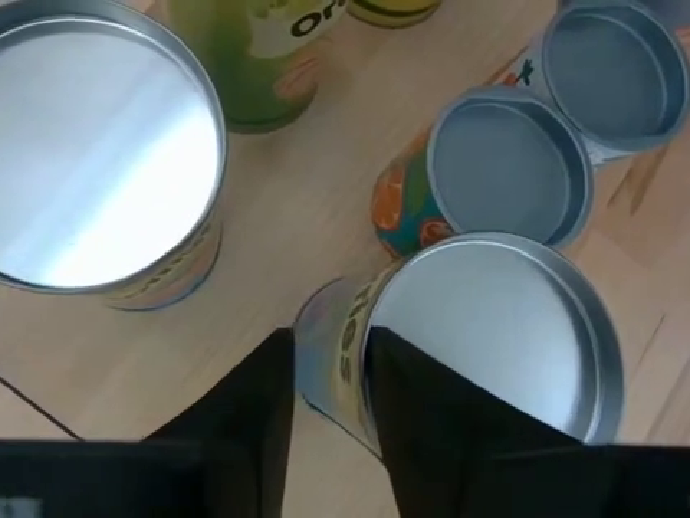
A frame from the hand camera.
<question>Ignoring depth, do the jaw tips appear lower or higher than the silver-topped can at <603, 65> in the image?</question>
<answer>In the image, the jaw tips appear lower than the silver-topped can at <603, 65>.</answer>
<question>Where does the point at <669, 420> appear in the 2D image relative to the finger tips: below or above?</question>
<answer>In the 2D image, the point at <669, 420> is below the finger tips.</answer>
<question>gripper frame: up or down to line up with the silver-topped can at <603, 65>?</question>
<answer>Move up.</answer>
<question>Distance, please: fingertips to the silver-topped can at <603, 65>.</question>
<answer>Distance is 15.4 centimeters.</answer>
